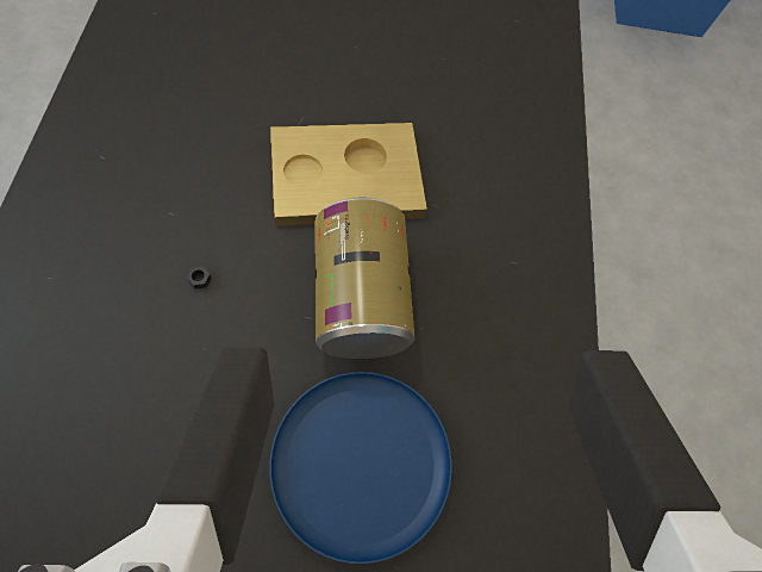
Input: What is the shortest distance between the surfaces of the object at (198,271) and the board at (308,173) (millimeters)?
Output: 72
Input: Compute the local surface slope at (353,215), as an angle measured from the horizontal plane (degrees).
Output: 13
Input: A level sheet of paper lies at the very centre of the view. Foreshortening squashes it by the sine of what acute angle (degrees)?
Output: 66
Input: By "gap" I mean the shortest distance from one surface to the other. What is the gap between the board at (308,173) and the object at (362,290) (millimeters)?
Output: 17
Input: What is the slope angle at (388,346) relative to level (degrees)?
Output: 90
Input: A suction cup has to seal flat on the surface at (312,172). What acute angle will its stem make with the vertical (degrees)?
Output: 0
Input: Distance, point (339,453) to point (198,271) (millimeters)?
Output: 188
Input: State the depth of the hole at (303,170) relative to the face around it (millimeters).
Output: 5
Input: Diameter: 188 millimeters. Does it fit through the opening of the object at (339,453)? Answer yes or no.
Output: No
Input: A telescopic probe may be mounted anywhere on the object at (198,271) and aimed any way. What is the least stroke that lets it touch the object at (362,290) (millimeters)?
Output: 90
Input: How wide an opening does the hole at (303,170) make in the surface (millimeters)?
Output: 35
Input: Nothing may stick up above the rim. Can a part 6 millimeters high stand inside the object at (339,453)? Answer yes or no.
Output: Yes
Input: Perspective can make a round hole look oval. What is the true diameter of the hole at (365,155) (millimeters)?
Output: 39
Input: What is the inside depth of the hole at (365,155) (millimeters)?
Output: 12
